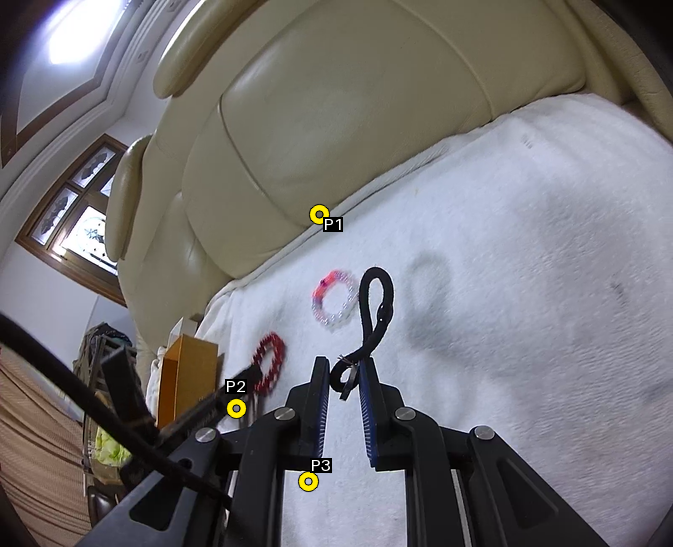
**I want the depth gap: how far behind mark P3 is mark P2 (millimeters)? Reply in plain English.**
Mark P2 sits 107 mm further back.

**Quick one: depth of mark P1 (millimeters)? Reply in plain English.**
It's 300 mm away.

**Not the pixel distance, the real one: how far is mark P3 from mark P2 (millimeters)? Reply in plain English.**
Roughly 146 mm in a straight line.

